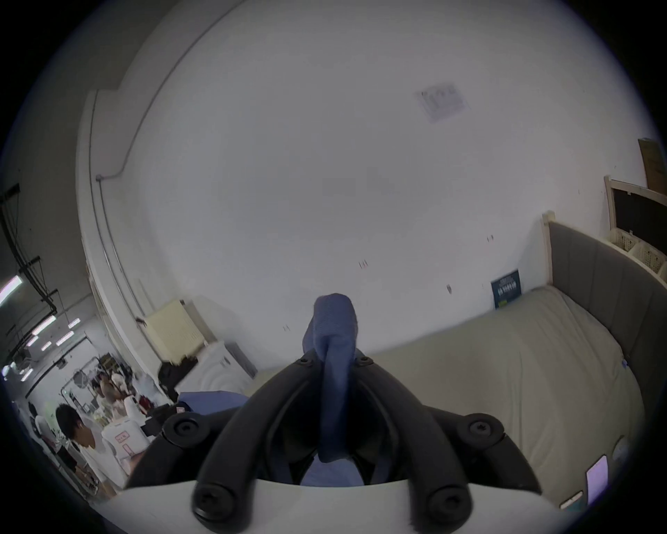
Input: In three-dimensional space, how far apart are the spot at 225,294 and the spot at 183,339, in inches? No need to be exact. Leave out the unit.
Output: 23
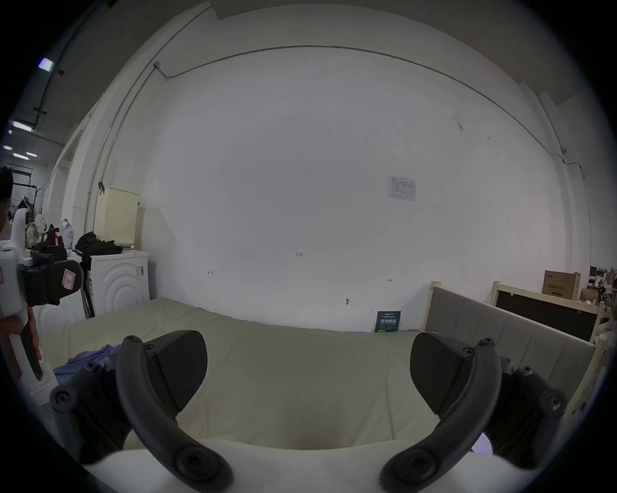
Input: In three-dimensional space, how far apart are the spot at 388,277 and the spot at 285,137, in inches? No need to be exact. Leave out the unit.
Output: 48
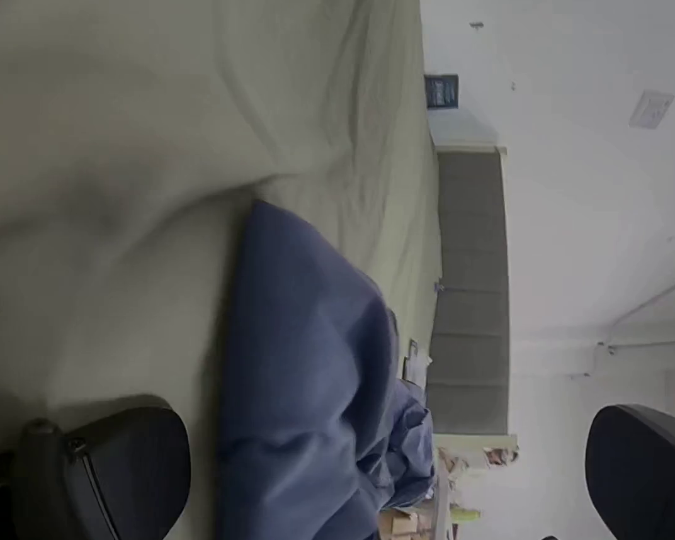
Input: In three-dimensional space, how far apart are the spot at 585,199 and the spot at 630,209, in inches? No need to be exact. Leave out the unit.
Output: 15
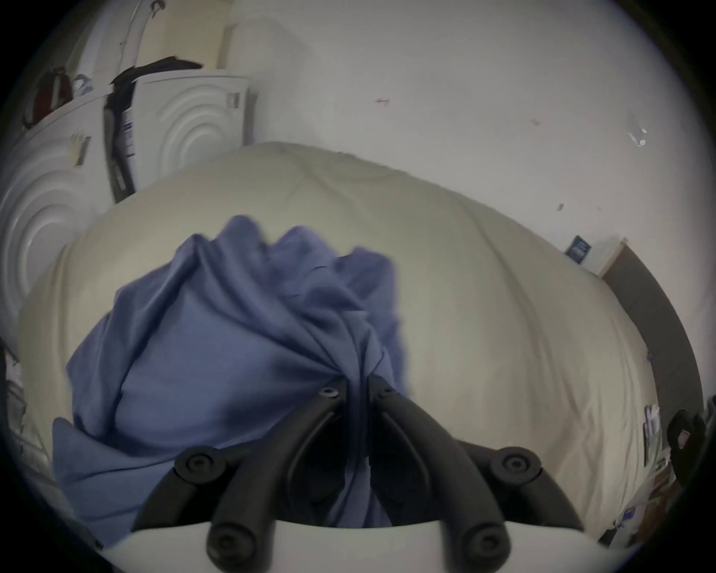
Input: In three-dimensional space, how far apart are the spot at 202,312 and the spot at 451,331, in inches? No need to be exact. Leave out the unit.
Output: 10
